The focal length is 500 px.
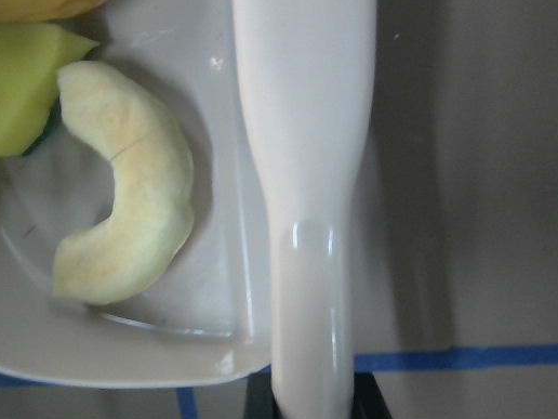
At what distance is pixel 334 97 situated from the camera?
0.142m

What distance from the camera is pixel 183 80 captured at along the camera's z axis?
23.1 cm

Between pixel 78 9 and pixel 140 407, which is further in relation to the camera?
pixel 140 407

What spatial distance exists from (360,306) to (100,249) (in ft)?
0.409

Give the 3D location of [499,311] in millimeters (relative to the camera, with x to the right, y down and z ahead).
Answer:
(101, 47, 230)

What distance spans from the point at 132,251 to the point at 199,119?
6.7 centimetres

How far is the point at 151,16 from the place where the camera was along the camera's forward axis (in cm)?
23.0

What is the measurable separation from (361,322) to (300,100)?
13.7 centimetres

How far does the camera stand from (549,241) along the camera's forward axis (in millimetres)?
220

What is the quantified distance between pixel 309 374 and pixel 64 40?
0.173 metres

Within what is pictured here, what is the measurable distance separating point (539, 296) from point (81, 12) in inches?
9.45

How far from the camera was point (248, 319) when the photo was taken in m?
0.238

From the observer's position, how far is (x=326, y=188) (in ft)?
0.476

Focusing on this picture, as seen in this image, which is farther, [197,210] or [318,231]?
[197,210]

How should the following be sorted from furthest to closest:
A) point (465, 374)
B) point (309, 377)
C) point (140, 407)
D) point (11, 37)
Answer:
point (140, 407) → point (465, 374) → point (11, 37) → point (309, 377)

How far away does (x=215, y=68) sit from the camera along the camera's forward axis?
22.7cm

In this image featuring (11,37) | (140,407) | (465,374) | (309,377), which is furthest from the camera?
(140,407)

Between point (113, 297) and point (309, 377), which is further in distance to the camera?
point (113, 297)

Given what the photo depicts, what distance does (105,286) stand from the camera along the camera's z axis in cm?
22.8

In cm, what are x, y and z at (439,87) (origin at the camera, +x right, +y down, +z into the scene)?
(6.8, -5.2, 21.6)

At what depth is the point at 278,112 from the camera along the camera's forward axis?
0.143 meters

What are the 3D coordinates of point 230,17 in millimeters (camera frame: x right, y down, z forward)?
(-21, -84, 223)

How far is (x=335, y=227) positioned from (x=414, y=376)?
0.133 meters
